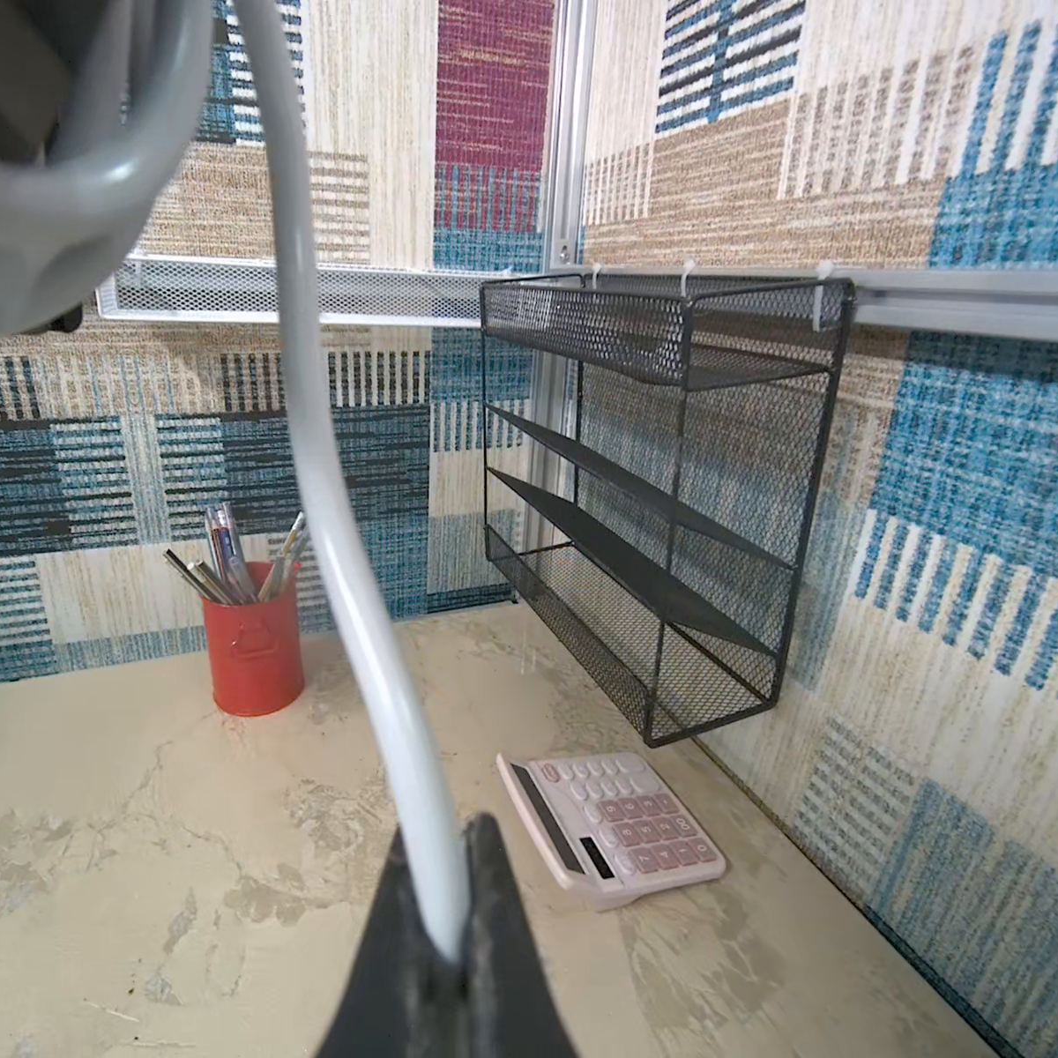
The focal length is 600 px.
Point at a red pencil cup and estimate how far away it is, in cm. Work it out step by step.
Position in the image: (252, 633)
Endpoints: (250, 605), (263, 714)
Size in the image = √((263 − 250)² + (714 − 605)²) = 110 px
Actual size ≈ 11.0 cm
Distance from the camera = focal length × actual size / size in the image = 600 × 11.0 / 110 = 60.0 cm
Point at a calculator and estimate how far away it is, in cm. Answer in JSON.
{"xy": [617, 835], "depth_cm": 44.4}
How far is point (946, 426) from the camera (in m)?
0.362
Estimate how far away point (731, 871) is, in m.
0.443
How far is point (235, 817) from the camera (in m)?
0.480
